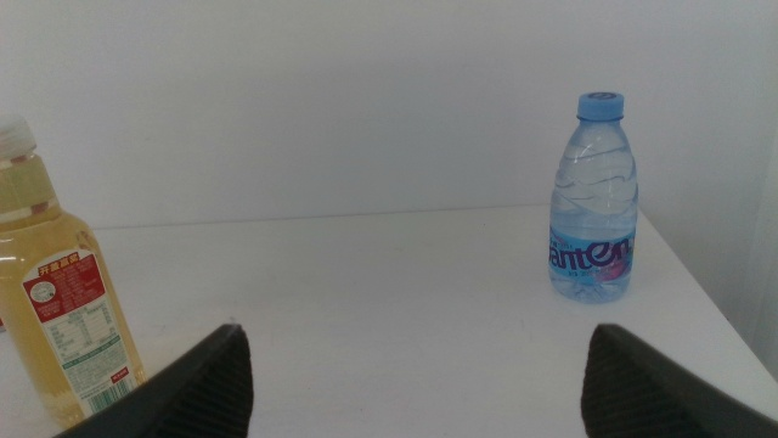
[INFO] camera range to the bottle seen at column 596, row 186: 41.5 cm
